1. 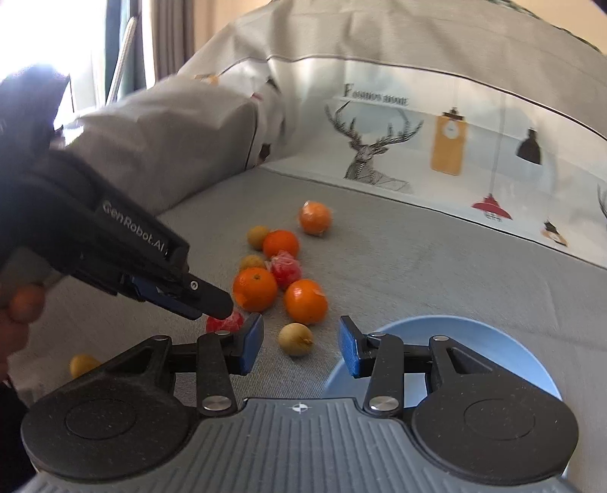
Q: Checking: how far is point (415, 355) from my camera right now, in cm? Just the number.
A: 8.6
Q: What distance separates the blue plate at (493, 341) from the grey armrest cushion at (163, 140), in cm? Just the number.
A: 40.5
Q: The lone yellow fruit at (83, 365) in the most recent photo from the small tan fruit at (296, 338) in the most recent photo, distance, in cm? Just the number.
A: 16.5
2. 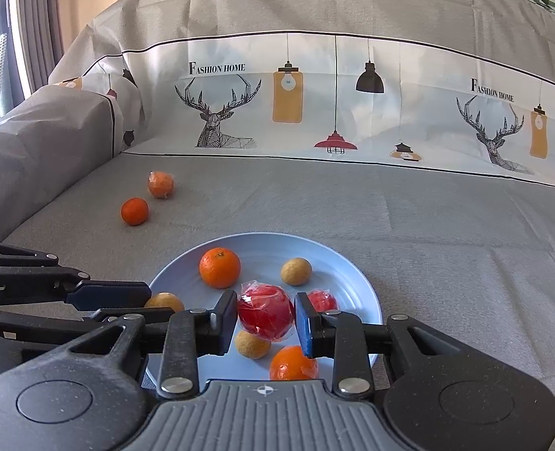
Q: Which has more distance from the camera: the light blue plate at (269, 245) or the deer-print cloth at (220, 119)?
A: deer-print cloth
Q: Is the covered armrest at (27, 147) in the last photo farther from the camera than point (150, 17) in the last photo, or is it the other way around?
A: point (150, 17) in the last photo
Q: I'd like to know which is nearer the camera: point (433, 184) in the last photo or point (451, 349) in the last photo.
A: point (451, 349) in the last photo
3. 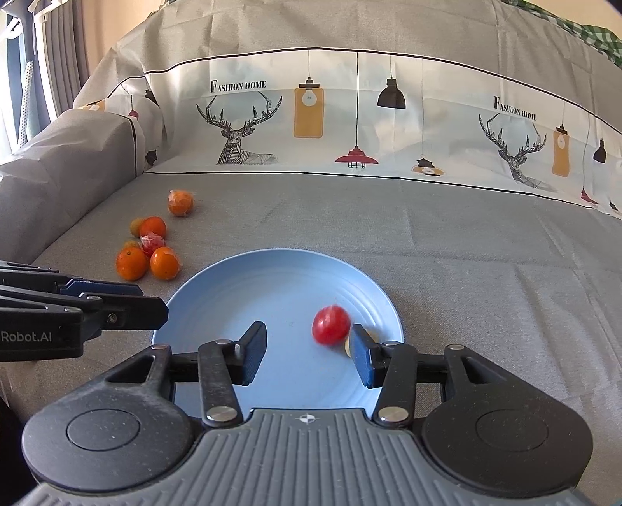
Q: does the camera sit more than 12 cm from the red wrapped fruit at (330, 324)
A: yes
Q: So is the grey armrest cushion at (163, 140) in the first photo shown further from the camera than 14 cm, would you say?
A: yes
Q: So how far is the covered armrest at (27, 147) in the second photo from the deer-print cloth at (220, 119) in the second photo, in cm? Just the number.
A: 39.6
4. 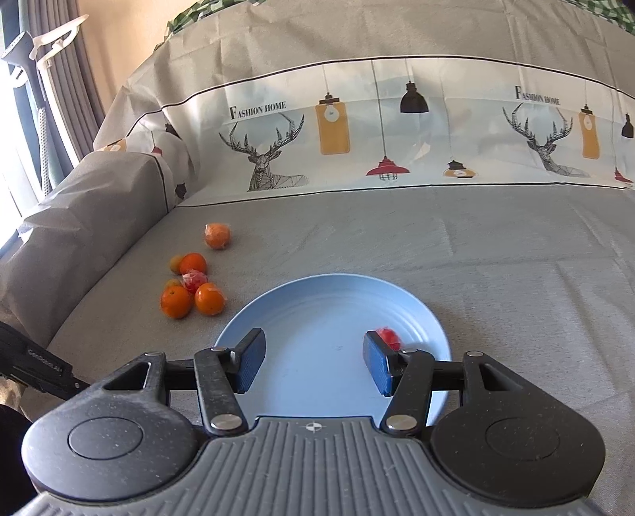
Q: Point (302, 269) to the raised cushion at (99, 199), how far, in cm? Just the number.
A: 34.6
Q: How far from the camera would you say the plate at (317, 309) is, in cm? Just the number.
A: 29.1
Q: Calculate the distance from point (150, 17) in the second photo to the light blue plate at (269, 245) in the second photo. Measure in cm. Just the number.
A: 63.1
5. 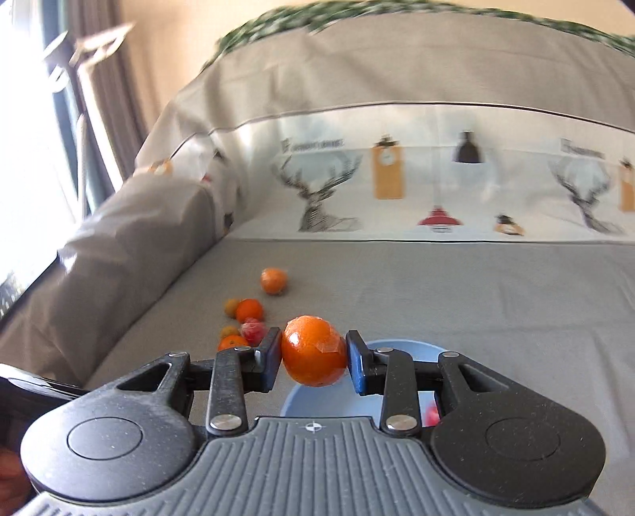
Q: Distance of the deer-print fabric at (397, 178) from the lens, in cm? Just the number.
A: 56.3
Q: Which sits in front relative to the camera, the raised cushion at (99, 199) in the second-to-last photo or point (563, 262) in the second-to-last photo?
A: point (563, 262) in the second-to-last photo
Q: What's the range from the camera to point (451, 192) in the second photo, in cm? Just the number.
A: 42.2
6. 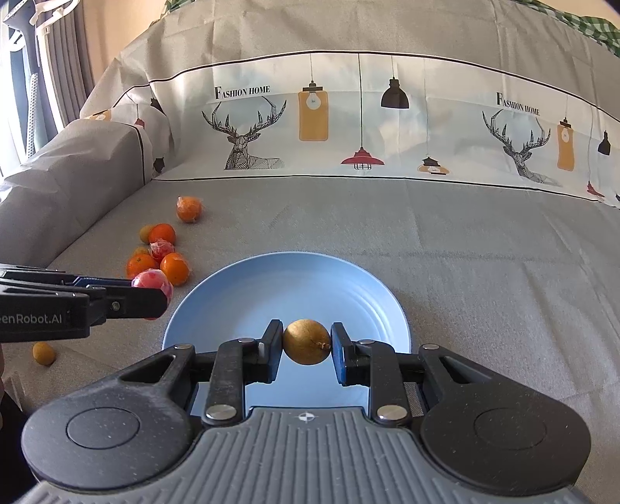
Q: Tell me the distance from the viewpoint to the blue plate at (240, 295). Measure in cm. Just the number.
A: 27.4
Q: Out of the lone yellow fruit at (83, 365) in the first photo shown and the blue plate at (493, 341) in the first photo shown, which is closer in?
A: lone yellow fruit
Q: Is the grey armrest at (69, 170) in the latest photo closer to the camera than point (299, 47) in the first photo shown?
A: yes
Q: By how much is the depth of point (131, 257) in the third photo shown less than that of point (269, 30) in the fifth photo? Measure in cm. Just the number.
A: 26.9
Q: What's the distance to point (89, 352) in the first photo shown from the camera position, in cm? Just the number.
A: 18.3
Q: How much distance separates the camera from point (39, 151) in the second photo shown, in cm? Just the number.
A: 34.6
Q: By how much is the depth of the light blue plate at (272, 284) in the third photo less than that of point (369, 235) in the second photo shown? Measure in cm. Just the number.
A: 6.9
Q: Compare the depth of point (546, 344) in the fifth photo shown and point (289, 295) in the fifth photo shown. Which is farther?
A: point (289, 295) in the fifth photo shown
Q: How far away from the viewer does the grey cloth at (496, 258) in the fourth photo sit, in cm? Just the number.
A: 30.2
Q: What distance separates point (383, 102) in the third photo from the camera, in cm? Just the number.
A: 49.9
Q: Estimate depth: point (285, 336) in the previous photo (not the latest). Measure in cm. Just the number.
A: 13.3
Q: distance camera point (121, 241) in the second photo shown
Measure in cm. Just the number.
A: 34.6
